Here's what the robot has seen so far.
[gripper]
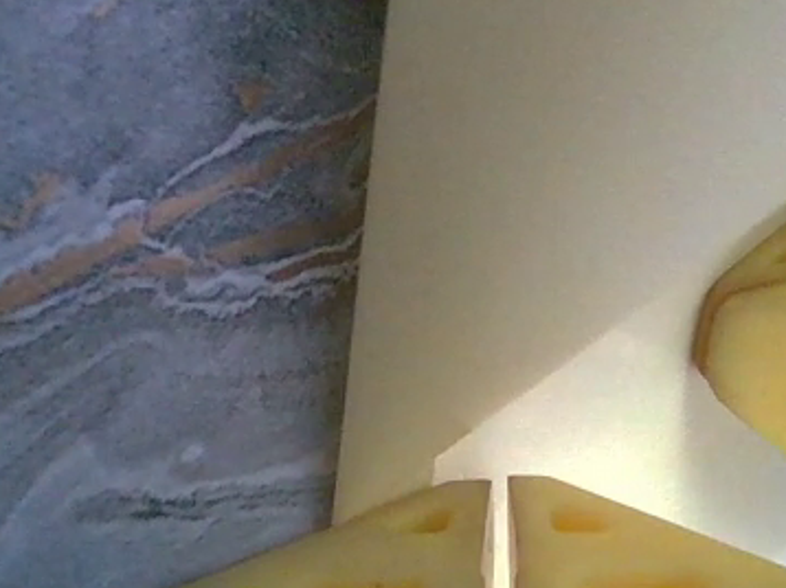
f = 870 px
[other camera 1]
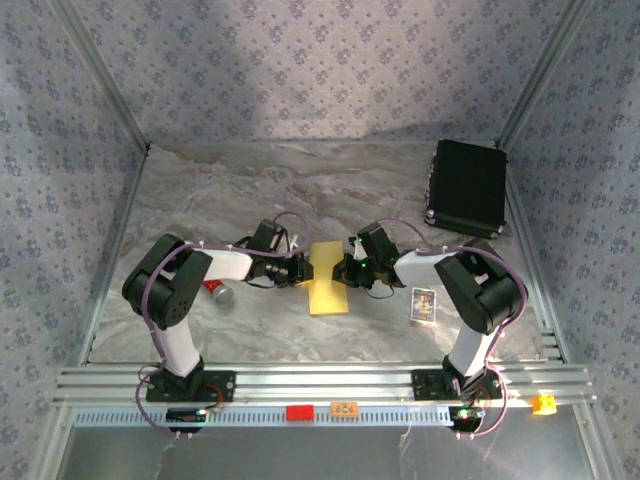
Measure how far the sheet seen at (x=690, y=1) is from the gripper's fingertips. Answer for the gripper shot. roughly 61mm
